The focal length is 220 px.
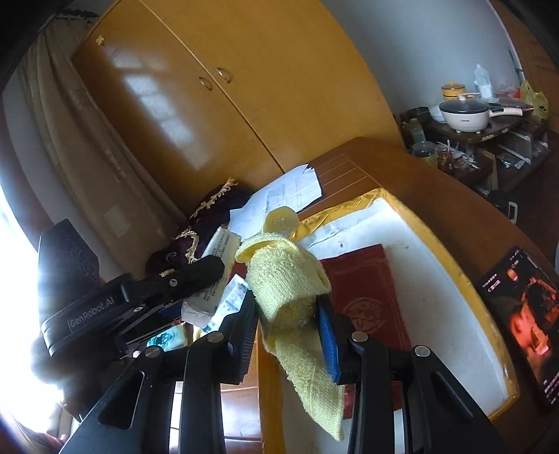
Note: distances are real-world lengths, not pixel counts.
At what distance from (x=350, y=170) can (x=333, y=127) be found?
248mm

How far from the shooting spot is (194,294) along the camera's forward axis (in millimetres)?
138

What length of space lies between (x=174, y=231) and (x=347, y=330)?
754 mm

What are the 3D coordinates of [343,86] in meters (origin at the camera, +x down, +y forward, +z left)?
(-0.475, 0.521, -0.179)

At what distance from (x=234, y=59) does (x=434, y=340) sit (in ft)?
2.437

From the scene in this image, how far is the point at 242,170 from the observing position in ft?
2.238

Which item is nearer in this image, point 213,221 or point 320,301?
point 320,301

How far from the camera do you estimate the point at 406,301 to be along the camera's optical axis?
179 mm

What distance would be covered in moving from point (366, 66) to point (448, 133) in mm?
608

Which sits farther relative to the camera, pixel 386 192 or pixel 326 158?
pixel 326 158

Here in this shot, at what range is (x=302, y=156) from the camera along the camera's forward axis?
655 millimetres

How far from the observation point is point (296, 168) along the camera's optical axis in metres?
0.654

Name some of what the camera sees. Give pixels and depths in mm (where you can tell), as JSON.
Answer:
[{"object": "red packet", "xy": [367, 297], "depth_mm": 182}, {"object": "dark booklet", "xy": [524, 314]}, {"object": "yellow towel", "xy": [287, 279], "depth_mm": 99}, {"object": "pot", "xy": [465, 115]}]

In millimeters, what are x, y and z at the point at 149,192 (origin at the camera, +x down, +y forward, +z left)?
(-175, 654, 489)

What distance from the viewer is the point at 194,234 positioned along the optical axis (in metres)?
0.545

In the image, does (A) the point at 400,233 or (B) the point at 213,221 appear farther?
(B) the point at 213,221

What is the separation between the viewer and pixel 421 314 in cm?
16.0

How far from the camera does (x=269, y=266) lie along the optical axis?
0.104 metres
